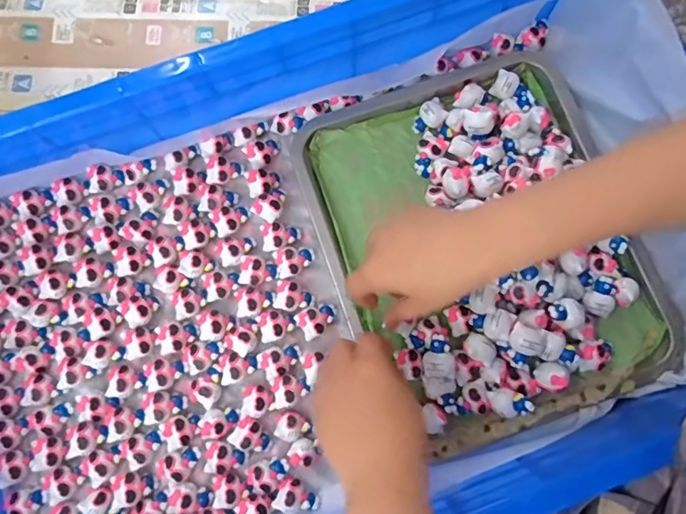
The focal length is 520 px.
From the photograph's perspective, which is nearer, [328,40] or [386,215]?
[328,40]

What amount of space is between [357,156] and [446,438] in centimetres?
25.6

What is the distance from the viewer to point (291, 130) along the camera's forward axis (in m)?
0.48

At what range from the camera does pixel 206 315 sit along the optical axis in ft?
1.48

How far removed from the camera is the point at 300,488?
0.43 meters

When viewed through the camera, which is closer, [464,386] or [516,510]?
[516,510]

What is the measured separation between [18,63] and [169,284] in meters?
0.32

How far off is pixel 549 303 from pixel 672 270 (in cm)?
10.9

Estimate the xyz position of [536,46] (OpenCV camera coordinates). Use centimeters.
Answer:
(19.2, -20.9, 50.2)

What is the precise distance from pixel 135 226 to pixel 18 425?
0.19m

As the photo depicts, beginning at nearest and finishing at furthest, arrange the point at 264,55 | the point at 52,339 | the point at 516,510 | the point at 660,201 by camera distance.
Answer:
1. the point at 660,201
2. the point at 516,510
3. the point at 264,55
4. the point at 52,339

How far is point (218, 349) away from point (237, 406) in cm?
5.1

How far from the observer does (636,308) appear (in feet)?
1.47

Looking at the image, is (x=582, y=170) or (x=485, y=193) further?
(x=485, y=193)

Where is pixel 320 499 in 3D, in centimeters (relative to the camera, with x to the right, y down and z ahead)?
(-1.8, 19.5, 43.0)

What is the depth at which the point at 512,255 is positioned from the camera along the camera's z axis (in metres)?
0.33

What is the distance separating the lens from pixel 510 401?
0.41m

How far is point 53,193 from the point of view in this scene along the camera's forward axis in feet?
1.55

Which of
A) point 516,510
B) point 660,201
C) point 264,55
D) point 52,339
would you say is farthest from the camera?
point 52,339

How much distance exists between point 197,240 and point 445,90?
267mm

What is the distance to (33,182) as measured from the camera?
464 millimetres

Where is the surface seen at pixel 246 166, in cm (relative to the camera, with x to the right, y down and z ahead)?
(-9.0, -8.6, 48.4)

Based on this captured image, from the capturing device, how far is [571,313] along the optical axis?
1.370 ft
